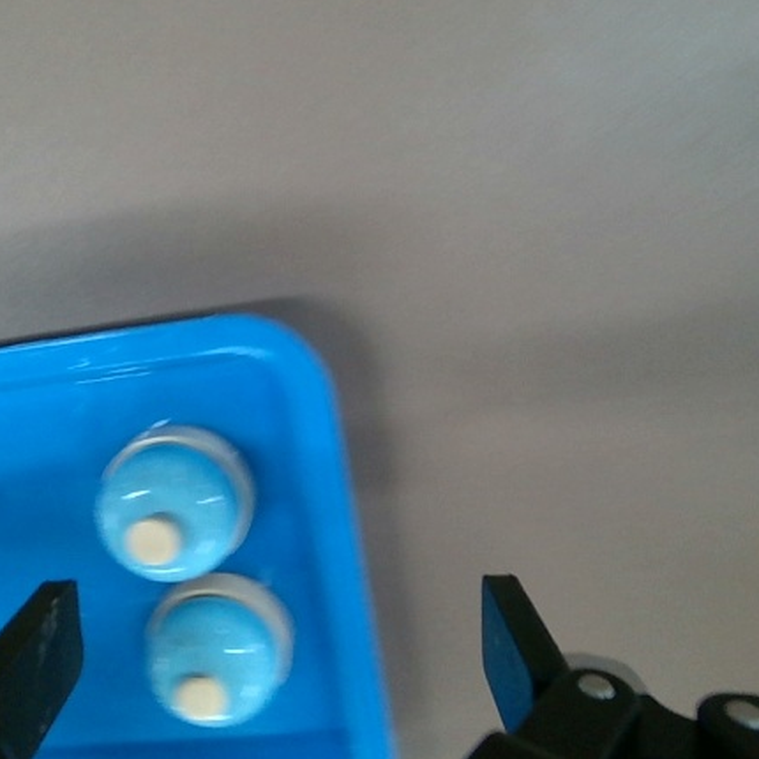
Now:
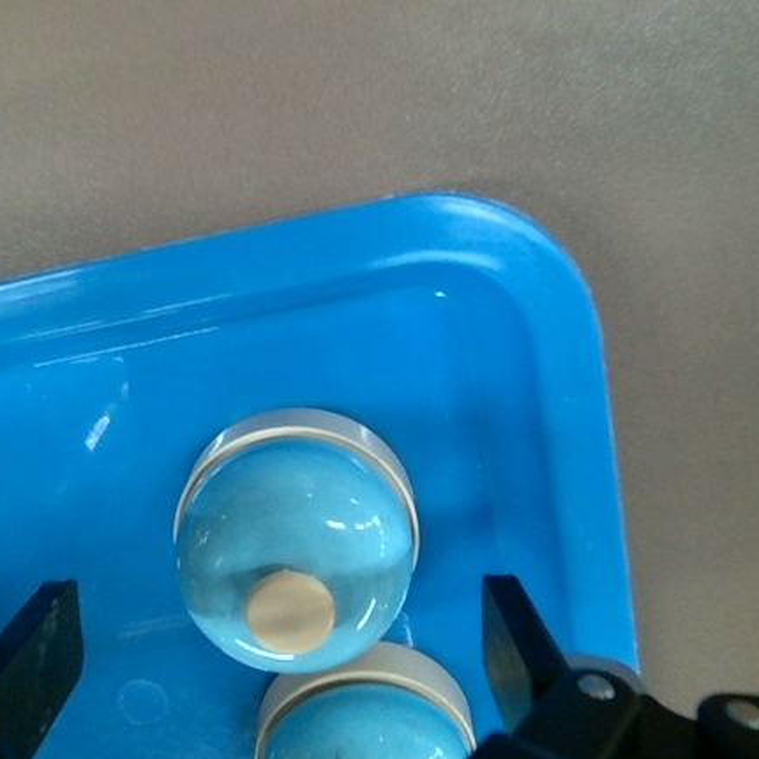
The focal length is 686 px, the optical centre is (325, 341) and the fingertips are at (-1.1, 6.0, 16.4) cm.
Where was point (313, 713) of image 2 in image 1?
[181, 611]
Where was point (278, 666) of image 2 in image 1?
[150, 575]
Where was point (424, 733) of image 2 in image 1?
[245, 628]
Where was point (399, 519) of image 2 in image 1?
[229, 493]
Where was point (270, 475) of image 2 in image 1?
[153, 464]
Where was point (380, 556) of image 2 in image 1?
[212, 514]
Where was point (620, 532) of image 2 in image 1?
[348, 510]
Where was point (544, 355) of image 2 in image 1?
[300, 408]
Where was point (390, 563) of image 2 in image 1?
[220, 518]
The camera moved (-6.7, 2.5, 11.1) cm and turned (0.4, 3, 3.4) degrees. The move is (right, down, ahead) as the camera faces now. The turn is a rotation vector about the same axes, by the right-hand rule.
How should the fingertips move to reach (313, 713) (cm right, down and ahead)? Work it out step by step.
Match in image 1: (181, 611)
Lens distortion: small
Without the rotation = (181, 611) rotated by (-0.4, -3, -3.4) degrees = (159, 629)
Parallax in x = 159 - 313 = -154 px
Pixels from centre = 159 - 325 = -166 px
Depth = (focal length * move right - pixels from centre * move ahead) / parallax = (686 * (-6.7) - (-166) * 11.1) / (-154) = (-4596.2 - (-1842.6)) / (-154) = -2753.6 / (-154) = 17.9 cm
Right of the camera = (x - centre x) * depth / focal length = (313 - 325) * 17.9 / 686 = -0.3 cm
Down from the camera = (y - centre y) * depth / focal length = (713 - 341) * 17.9 / 686 = 9.7 cm
From the fingertips = (right, down, depth) - fingertips = (-0.3, 9.7, 17.9) - (-1.1, 6.0, 16.4) = (0.8, 3.7, 1.5) cm
Between the fingers? no
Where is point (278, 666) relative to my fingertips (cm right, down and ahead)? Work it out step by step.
Match in image 1: (150, 575)
Lens distortion: small
Without the rotation = (150, 575) rotated by (-0.4, -3, -3.4) degrees = (125, 595)
Parallax in x = 125 - 278 = -153 px
Pixels from centre = 125 - 325 = -200 px
Depth = (focal length * move right - pixels from centre * move ahead) / parallax = (686 * (-6.7) - (-200) * 11.1) / (-153) = (-4596.2 - (-2220)) / (-153) = -2376.2 / (-153) = 15.5 cm
Right of the camera = (x - centre x) * depth / focal length = (278 - 325) * 15.5 / 686 = -1.1 cm
Down from the camera = (y - centre y) * depth / focal length = (666 - 341) * 15.5 / 686 = 7.3 cm
From the fingertips = (right, down, depth) - fingertips = (-1.1, 7.3, 15.5) - (-1.1, 6.0, 16.4) = (0.0, 1.3, -0.9) cm
Between the fingers? maybe
